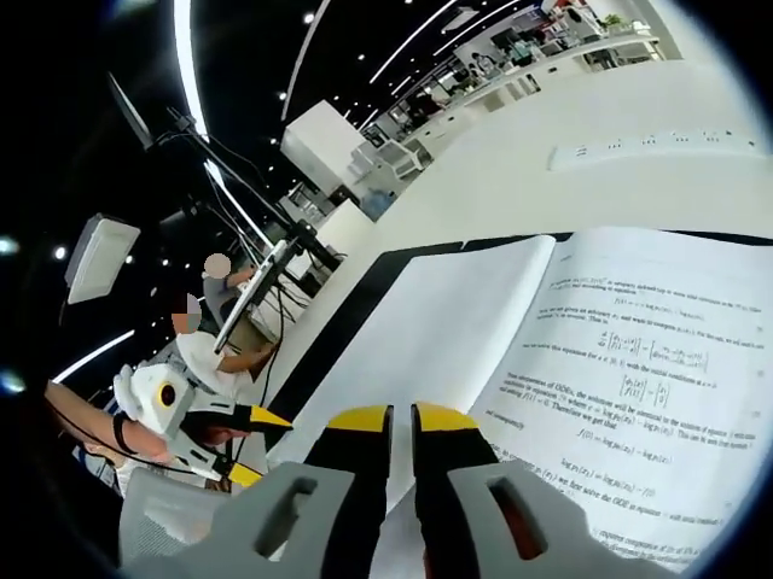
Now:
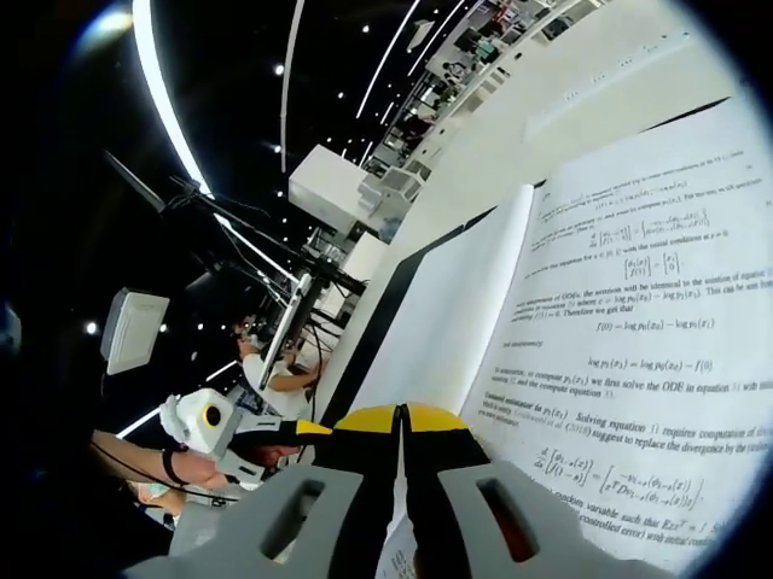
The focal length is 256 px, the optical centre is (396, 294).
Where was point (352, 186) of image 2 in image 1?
[346, 149]
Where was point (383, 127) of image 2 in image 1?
[393, 98]
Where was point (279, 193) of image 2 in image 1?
[273, 140]
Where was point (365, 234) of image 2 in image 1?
[347, 201]
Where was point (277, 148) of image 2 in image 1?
[282, 96]
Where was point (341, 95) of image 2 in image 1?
[361, 57]
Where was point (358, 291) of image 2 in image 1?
[330, 265]
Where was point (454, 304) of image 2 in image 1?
[441, 336]
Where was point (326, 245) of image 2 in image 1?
[306, 201]
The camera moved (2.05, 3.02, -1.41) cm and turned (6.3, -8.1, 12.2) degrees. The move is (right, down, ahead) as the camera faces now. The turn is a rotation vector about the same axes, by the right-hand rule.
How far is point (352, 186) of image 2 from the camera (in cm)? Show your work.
Same point in image 1: (346, 149)
Lens distortion: too large to triangulate
Depth by eye ≈ 425.1 cm
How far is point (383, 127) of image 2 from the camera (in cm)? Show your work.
Same point in image 1: (393, 98)
Lens distortion: too large to triangulate
Depth by eye ≈ 478.4 cm
